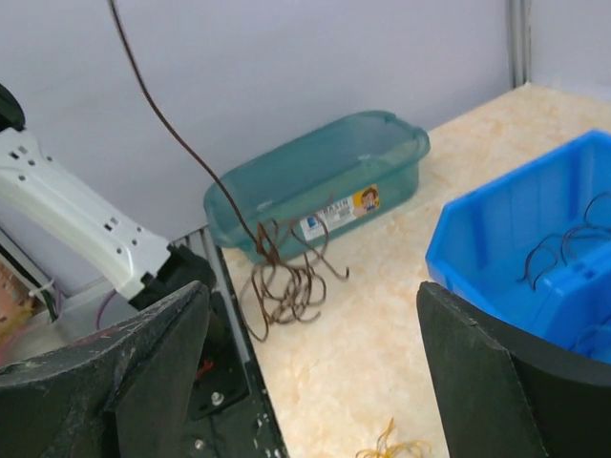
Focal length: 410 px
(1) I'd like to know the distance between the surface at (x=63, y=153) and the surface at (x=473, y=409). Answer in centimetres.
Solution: 73.2 cm.
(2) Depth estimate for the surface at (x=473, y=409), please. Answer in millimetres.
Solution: 95 mm.
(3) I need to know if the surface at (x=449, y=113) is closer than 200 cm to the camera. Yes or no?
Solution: Yes.
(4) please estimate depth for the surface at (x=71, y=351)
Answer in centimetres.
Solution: 8.7 cm.
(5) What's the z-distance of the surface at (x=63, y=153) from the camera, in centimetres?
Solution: 67.0 cm.
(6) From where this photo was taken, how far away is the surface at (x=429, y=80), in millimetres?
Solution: 818 mm.
